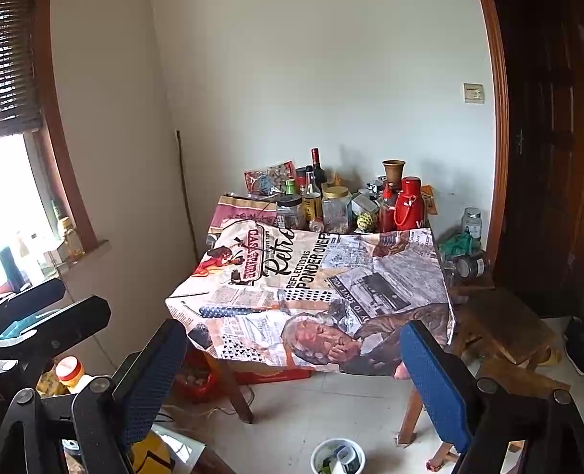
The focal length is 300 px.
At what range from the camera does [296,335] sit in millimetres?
709

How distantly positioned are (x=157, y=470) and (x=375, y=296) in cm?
74.3

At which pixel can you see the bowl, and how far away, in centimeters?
(338, 463), 81.5 centimeters

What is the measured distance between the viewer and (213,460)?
2.413 feet

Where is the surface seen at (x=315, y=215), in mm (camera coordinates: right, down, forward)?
(89, -82, 1133)

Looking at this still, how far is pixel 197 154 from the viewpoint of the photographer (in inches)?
56.73

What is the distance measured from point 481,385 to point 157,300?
4.767 ft

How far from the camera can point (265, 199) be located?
119.1 centimetres

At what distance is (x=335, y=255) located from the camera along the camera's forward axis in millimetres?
923

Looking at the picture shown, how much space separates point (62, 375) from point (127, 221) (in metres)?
0.742

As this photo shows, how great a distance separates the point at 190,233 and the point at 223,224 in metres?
0.563

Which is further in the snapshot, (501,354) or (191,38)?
(191,38)

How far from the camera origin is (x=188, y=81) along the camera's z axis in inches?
50.29

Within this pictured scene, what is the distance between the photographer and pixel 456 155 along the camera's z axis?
110.1 centimetres

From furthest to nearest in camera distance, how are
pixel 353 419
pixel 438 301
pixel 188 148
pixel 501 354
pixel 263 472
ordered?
pixel 188 148, pixel 353 419, pixel 263 472, pixel 501 354, pixel 438 301

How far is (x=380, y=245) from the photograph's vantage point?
3.082 ft

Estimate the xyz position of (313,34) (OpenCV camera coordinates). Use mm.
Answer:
(93, -860, 1043)
